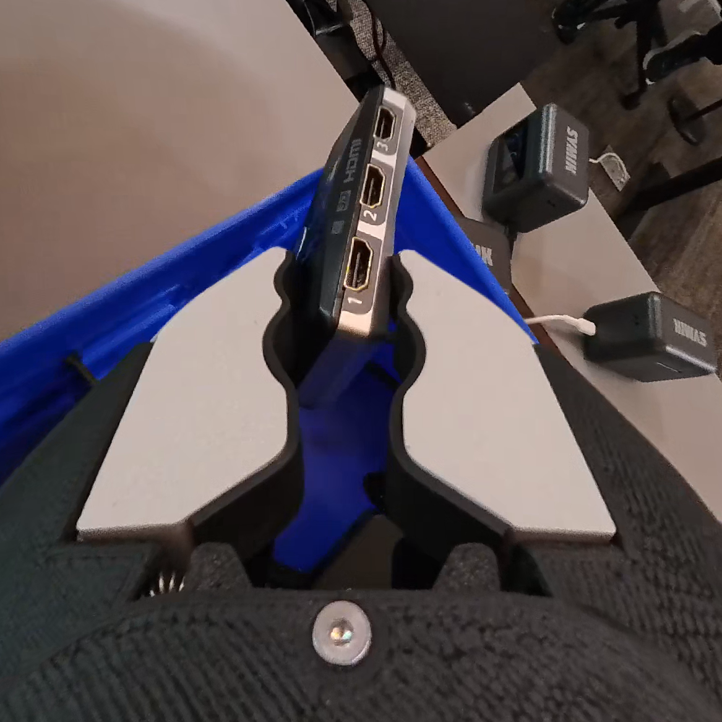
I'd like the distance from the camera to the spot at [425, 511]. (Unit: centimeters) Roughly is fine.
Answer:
8
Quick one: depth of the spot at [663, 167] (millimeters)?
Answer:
1957
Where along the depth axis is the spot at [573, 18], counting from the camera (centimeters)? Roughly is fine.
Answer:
171
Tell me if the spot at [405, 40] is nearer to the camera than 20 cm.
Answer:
nope
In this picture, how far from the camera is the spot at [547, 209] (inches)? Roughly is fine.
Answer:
13
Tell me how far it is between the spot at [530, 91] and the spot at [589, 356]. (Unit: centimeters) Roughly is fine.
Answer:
159
